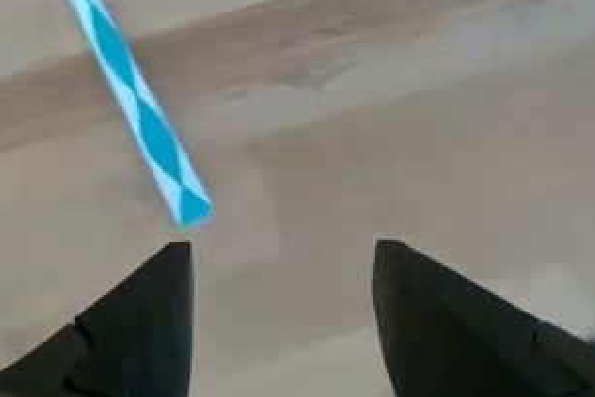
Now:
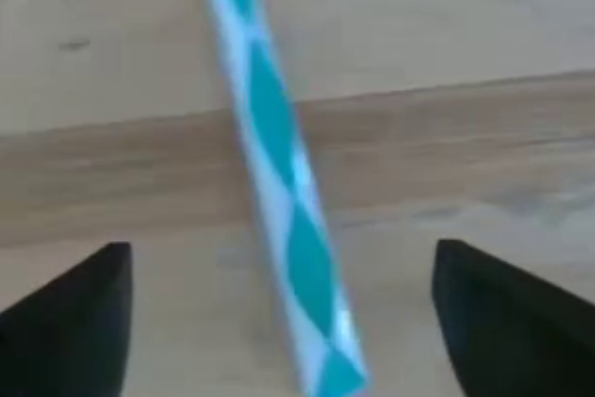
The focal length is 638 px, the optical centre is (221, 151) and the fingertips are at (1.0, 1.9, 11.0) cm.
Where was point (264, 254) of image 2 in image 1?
[132, 139]
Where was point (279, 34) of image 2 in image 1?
[109, 1]
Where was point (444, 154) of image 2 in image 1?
[232, 57]
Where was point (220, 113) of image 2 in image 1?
[84, 54]
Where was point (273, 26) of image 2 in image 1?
out of view
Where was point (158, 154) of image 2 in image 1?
[52, 87]
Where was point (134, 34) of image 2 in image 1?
[21, 15]
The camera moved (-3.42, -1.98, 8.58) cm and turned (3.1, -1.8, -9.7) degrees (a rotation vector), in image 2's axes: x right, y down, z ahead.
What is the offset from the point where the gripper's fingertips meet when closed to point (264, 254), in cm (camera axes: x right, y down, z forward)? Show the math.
Match in image 1: (132, 139)
Lens distortion: small
Corrected for the turn = (132, 139) rotated by (-3.1, 1.8, 9.7) degrees = (153, 160)
Shift in x = 153 - 264 = -111 px
Pixels from centre = 153 - 221 = -68 px
Depth = (focal length · move right - pixels from centre · move ahead) / shift = (638 · (-3.42) - (-68) · 8.58) / (-111) = (-2181.96 - (-583.44)) / (-111) = -1598.52 / (-111) = 14.4 cm
Right of the camera = (x - centre x) · depth / focal length = (264 - 221) · 14.4 / 638 = 1.0 cm
Down from the camera = (y - centre y) · depth / focal length = (254 - 151) · 14.4 / 638 = 2.3 cm
From the fingertips = (right, down, depth) - fingertips = (1.0, 2.3, 14.4) - (1.0, 1.9, 11.0) = (0.0, 0.4, 3.4) cm
If I closed now, would that point be between the fingertips? no
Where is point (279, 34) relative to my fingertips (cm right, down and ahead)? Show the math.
Match in image 1: (109, 1)
Lens distortion: small
Corrected for the turn = (109, 1) rotated by (-3.1, 1.8, 9.7) degrees = (154, 23)
Shift in x = 154 - 279 = -125 px
Pixels from centre = 154 - 221 = -67 px
Depth = (focal length · move right - pixels from centre · move ahead) / shift = (638 · (-3.42) - (-67) · 8.58) / (-125) = (-2181.96 - (-574.86)) / (-125) = -1607.1 / (-125) = 12.9 cm
Right of the camera = (x - centre x) · depth / focal length = (279 - 221) · 12.9 / 638 = 1.2 cm
Down from the camera = (y - centre y) · depth / focal length = (34 - 151) · 12.9 / 638 = -2.4 cm
From the fingertips = (right, down, depth) - fingertips = (1.2, -2.4, 12.9) - (1.0, 1.9, 11.0) = (0.2, -4.3, 1.9) cm
If I closed now, would that point be between the fingertips? no
